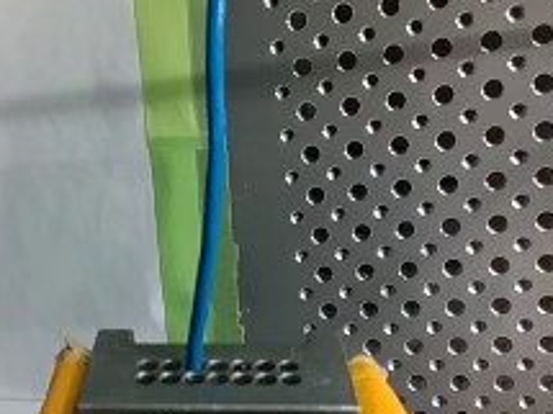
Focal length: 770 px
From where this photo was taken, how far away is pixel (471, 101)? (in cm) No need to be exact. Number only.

35

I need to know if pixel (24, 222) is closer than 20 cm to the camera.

Nope.

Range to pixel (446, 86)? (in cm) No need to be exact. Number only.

35

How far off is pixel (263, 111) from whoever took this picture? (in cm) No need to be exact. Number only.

37

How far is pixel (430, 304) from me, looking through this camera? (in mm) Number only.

378

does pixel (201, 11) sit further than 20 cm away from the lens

Yep.

